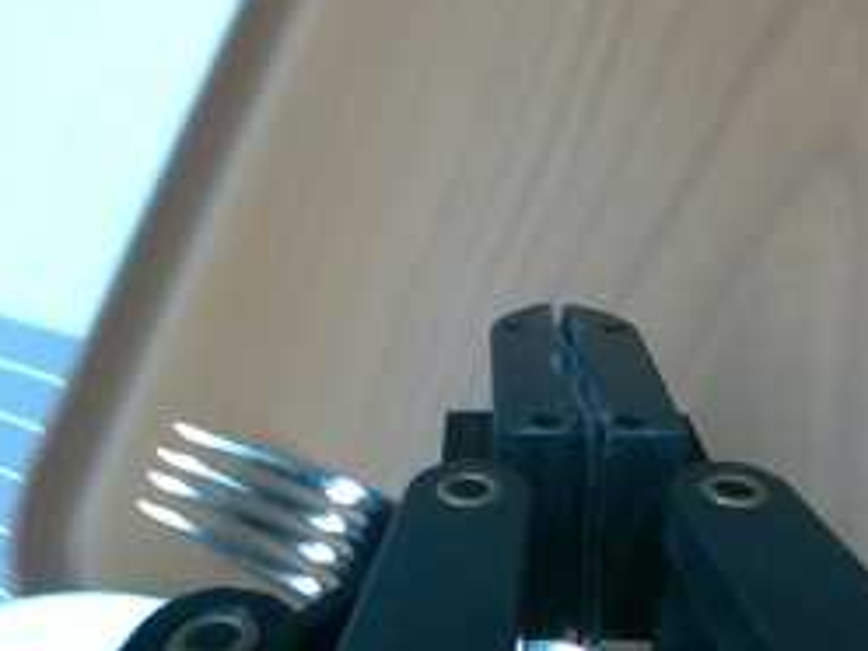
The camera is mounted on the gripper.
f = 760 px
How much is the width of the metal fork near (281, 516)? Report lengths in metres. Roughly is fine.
0.02 m
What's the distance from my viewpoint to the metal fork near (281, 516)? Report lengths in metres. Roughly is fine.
0.15 m
